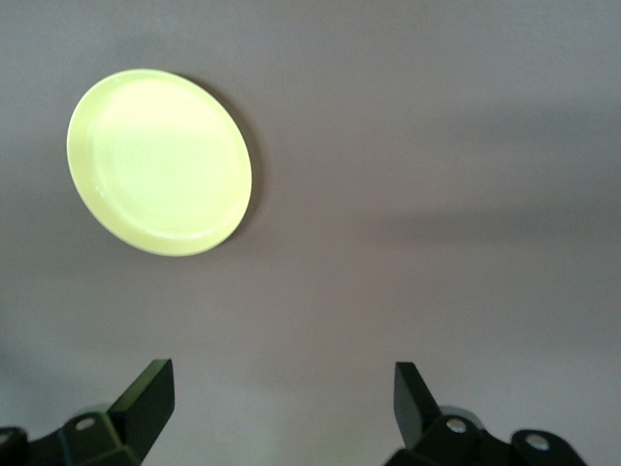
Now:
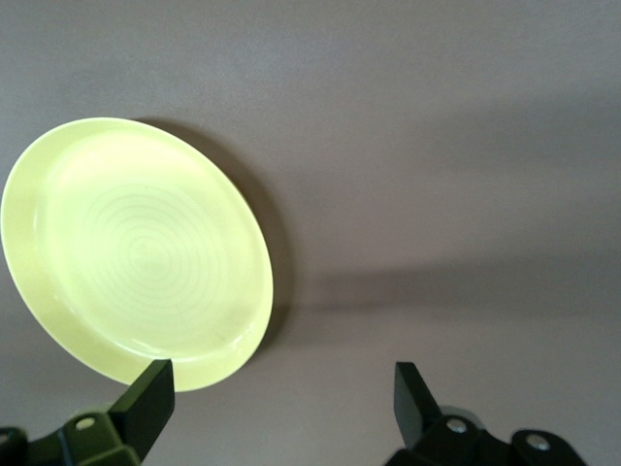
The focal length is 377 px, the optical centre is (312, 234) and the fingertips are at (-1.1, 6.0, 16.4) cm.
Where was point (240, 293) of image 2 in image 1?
[227, 195]
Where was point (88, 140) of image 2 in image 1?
[136, 83]
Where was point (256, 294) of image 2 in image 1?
[237, 196]
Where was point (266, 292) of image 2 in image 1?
[244, 194]
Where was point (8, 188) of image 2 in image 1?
[74, 115]
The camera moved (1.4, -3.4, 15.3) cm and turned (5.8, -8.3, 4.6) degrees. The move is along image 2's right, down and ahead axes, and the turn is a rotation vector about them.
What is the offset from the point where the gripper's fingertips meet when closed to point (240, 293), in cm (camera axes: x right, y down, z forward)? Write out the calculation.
Same point in image 1: (227, 195)
Lens distortion: small
Corrected for the turn = (227, 195) rotated by (-5.8, 8.3, -4.6) degrees = (282, 238)
Disparity in y = 238 - 293 = -55 px
Pixels from centre = 238 - 234 = 4 px
Depth = (focal length * move down - pixels from centre * move ahead) / disparity = (377 * (-3.4) - 4 * 15.3) / (-55) = (-1281.8 - 61.2) / (-55) = -1343 / (-55) = 24.4 cm
Right of the camera = (x - centre x) * depth / focal length = (240 - 312) * 24.4 / 377 = -4.7 cm
Down from the camera = (y - centre y) * depth / focal length = (293 - 234) * 24.4 / 377 = 3.8 cm
Offset = (right, down, depth) - fingertips = (-4.7, 3.8, 24.4) - (-1.1, 6.0, 16.4) = (-3.6, -2.2, 8.0) cm
Between the fingers? no
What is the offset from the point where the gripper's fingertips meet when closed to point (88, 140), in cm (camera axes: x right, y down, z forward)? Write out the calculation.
Same point in image 1: (136, 83)
Lens distortion: small
Corrected for the turn = (136, 83) rotated by (-5.8, 8.3, -4.6) degrees = (194, 144)
Disparity in x = 194 - 88 = 106 px
Pixels from centre = 194 - 312 = -118 px
Depth = (focal length * move right - pixels from centre * move ahead) / disparity = (377 * 1.4 - (-118) * 15.3) / 106 = (527.8 - (-1805.4)) / 106 = 2333.2 / 106 = 22.0 cm
Right of the camera ≈ -13.2 cm
Down from the camera ≈ -5.6 cm
Offset = (right, down, depth) - fingertips = (-13.2, -5.6, 22.0) - (-1.1, 6.0, 16.4) = (-12.1, -11.6, 5.6) cm
Between the fingers? no
